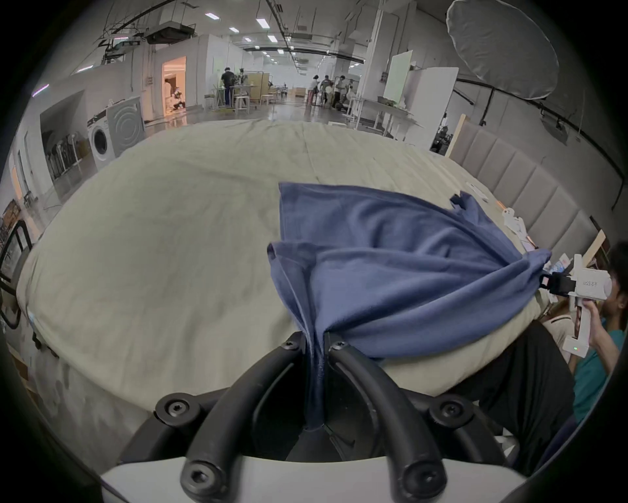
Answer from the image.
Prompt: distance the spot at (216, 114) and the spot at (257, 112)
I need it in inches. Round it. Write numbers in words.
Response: Forty-four inches

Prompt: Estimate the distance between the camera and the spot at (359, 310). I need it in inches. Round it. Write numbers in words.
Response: Six inches

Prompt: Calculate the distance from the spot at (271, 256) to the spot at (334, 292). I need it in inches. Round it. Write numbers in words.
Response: Three inches

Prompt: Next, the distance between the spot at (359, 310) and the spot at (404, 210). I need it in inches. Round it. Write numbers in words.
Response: Nine inches

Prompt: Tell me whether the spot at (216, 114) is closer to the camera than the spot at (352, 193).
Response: No

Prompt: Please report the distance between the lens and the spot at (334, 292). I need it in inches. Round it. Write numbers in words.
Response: Six inches

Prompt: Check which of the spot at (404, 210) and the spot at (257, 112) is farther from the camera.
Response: The spot at (257, 112)

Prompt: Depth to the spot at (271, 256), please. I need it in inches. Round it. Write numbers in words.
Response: Eight inches

